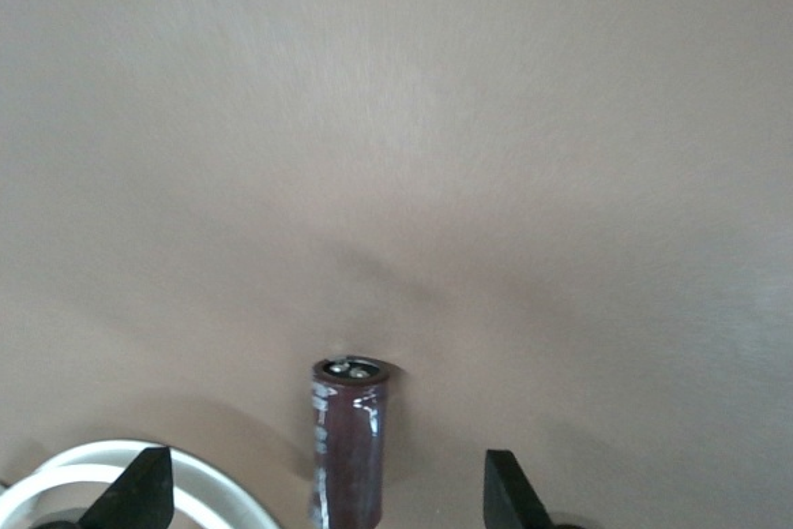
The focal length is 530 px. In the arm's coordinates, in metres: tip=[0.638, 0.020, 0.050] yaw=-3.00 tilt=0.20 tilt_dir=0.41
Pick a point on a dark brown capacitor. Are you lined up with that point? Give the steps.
Dark brown capacitor: pixel (353, 443)
Where the gripper would land: (347, 440)
Offset right in the picture ≈ 0.003 m
Offset up in the picture ≈ -0.002 m
Picture right, in the arm's axes = (cos(yaw), sin(yaw)) = (cos(-3.00), sin(-3.00)) = (-0.990, -0.141)
Picture up, in the arm's axes = (-sin(yaw), cos(yaw)) = (0.141, -0.990)
Move = offset right × picture right + offset up × picture up = 0.003 × (-0.990, -0.141) + (-0.002) × (0.141, -0.990) = (-0.003, 0.002) m
Goal = tip + move = (0.638, 0.020) + (-0.003, 0.002) = (0.635, 0.022) m
Length of the move = √((-0.003)² + 0.002²) = 0.004 m
Lined up (within 0.02 m)? 0.004 < 0.02, so yes
